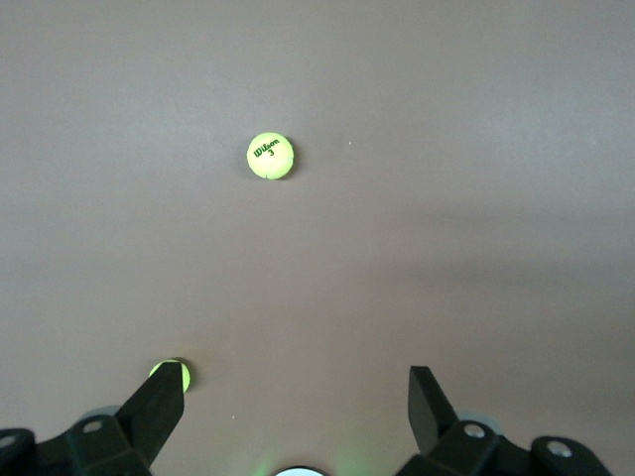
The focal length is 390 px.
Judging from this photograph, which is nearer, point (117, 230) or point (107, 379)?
point (117, 230)

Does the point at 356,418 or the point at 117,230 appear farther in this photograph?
the point at 356,418

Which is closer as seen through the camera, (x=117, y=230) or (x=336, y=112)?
(x=336, y=112)

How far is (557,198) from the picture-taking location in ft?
2.00

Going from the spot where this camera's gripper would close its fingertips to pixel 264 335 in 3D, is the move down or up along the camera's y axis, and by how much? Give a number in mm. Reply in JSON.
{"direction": "down", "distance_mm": 101}

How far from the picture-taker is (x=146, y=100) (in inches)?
23.77

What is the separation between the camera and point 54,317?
2.238 ft

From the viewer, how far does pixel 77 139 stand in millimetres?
619

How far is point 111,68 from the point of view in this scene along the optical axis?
0.60 m

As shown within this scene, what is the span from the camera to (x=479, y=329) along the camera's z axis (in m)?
0.66

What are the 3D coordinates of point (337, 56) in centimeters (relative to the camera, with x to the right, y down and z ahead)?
(2.6, -28.2, 58.0)

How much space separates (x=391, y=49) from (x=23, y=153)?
61.5 centimetres

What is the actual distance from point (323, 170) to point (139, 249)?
34.1cm

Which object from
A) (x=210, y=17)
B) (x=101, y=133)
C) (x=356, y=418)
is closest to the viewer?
(x=210, y=17)

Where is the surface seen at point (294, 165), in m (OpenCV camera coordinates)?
(-0.042, -0.123, 0.615)

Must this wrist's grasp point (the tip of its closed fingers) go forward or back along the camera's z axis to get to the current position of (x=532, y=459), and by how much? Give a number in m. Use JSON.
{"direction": "back", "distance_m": 0.064}

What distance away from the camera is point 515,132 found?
0.59 m

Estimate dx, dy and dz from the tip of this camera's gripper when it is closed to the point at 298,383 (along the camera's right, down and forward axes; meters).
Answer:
(-0.030, 0.191, 0.524)

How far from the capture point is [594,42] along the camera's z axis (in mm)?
563

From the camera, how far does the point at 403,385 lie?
2.234 feet

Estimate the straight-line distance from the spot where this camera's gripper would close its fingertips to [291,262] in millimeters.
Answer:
484

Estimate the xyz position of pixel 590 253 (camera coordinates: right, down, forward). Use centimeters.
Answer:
(44.2, 1.8, 62.3)

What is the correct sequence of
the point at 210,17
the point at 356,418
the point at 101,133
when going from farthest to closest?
the point at 356,418 > the point at 101,133 > the point at 210,17

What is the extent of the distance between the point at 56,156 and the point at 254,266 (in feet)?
1.22

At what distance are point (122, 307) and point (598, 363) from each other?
2.740 ft

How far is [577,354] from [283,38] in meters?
0.71

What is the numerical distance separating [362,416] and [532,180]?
1.627ft
